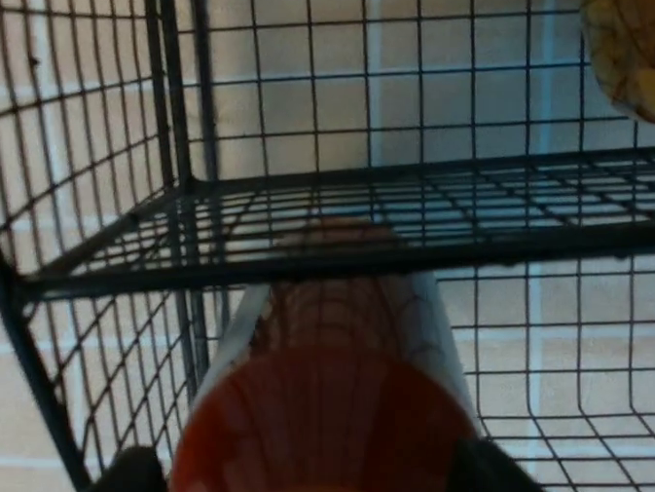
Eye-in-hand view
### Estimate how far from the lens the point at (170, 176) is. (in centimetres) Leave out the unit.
25.7

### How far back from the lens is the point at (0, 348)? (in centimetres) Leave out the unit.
27.4

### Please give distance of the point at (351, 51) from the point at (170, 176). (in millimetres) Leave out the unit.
64

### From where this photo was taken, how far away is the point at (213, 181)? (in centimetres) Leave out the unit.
25.8

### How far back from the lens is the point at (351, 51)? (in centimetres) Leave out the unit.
25.5

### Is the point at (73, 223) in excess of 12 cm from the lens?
yes

